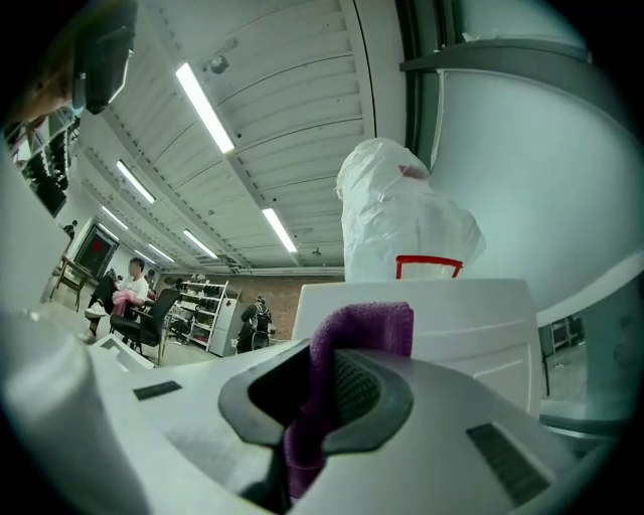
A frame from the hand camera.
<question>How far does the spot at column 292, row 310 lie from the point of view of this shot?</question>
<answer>~3.59 metres.</answer>
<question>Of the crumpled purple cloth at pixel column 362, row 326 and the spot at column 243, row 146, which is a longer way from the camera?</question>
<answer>The spot at column 243, row 146.</answer>
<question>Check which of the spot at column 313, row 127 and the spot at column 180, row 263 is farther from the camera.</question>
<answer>The spot at column 180, row 263.</answer>
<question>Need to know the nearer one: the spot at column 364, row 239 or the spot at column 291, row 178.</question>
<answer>The spot at column 364, row 239.</answer>
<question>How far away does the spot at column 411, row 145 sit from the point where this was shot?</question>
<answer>~1.22 metres.</answer>
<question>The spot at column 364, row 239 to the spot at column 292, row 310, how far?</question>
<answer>~3.64 metres.</answer>
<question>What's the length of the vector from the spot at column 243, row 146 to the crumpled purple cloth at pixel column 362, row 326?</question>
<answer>~2.51 metres.</answer>
